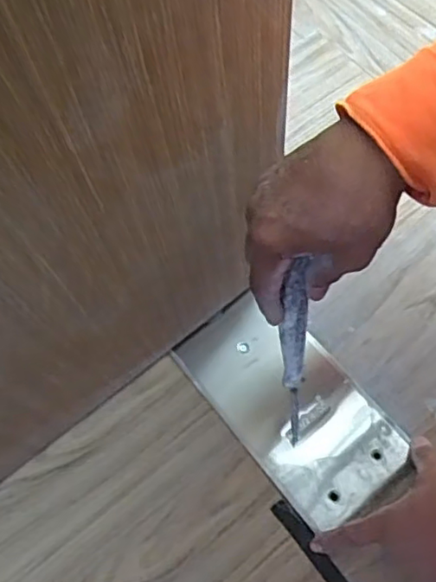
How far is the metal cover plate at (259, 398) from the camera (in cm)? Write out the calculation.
Endpoints: (210, 321), (369, 504)
Actual size ~ 25.0 cm
Apparent size = sqrt((369 - 210)**2 + (504 - 321)**2) = 242 px
Focal length ~ 600 px
Depth = focal length * actual size / apparent size = 600 * 25.0 / 242 = 62.0 cm
